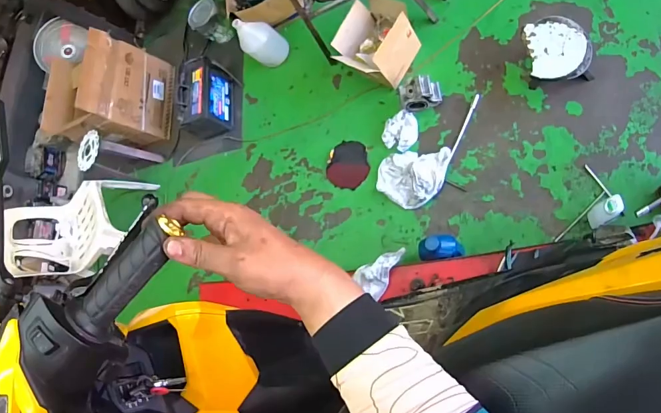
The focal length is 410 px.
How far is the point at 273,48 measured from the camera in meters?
1.563

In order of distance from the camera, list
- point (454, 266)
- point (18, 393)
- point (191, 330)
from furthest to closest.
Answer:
point (454, 266)
point (191, 330)
point (18, 393)

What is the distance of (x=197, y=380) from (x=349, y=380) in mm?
341

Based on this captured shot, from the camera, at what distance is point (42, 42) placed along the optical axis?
73.81 inches

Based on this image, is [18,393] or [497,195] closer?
[18,393]

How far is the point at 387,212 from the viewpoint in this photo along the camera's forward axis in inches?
52.93

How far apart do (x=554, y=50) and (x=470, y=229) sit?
595 millimetres

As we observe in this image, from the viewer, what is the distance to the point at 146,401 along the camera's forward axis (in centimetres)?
47.1

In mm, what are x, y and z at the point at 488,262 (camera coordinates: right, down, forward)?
(436, 148, 1048)

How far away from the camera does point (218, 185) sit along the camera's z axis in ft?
5.601

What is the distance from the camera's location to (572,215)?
3.449ft

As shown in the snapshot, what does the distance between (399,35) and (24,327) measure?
1.283 m

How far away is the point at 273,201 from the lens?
5.164 ft

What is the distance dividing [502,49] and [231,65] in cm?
121.4

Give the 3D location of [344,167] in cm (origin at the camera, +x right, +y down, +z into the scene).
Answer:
(5.1, -13.6, 145.2)

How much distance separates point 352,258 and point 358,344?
3.517ft

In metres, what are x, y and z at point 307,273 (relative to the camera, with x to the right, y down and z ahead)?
(-0.017, 0.053, 0.324)

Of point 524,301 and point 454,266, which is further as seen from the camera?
point 454,266

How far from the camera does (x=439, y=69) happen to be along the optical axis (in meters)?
1.319

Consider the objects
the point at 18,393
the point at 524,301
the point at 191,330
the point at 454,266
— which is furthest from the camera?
the point at 454,266

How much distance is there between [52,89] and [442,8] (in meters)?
1.820

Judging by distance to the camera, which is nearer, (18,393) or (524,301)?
(18,393)

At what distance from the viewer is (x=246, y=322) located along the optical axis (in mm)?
673
